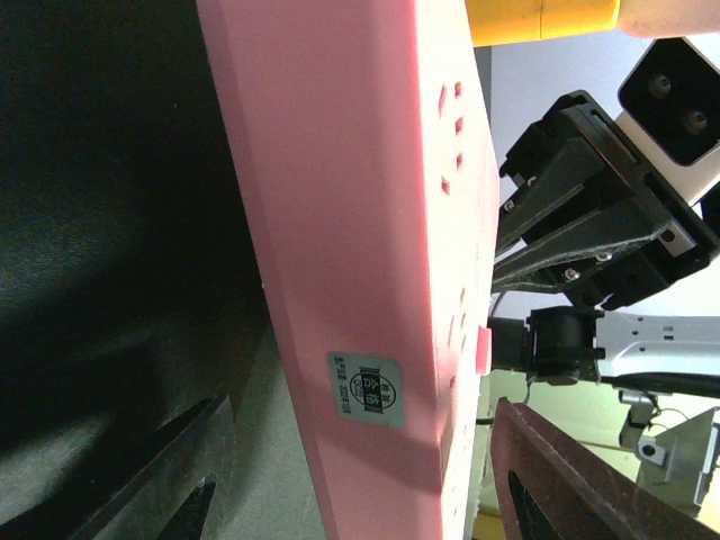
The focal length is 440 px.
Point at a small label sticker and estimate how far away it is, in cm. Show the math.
Location: (366, 381)
Edge pixels: (333, 390), (401, 390)
Apparent span = 401 - 333 = 68 px
Real span ≈ 1.3 cm
Distance from the camera = focal length × real span / apparent span = 440 × 1.3 / 68 = 8.4 cm
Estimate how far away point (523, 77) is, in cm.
68.9
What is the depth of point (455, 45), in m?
0.071
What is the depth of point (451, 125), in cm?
7.4
